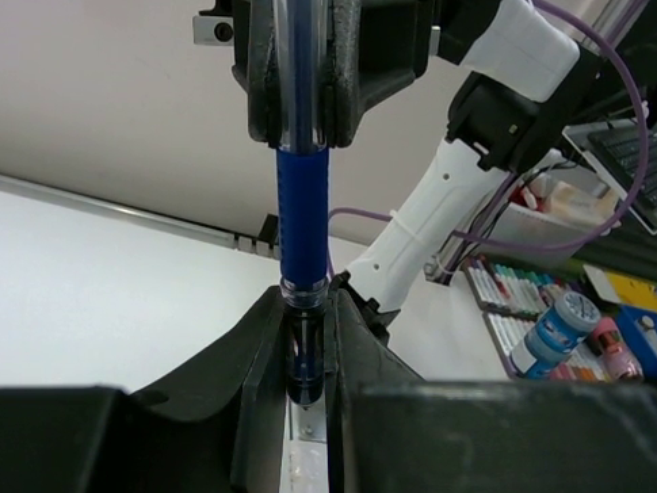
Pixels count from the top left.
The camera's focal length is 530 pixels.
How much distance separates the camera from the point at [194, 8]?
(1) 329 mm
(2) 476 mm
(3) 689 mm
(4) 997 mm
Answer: (3)
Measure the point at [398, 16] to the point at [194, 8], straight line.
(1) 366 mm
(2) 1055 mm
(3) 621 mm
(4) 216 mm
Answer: (3)
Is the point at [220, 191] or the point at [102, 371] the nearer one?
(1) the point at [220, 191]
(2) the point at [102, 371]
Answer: (2)
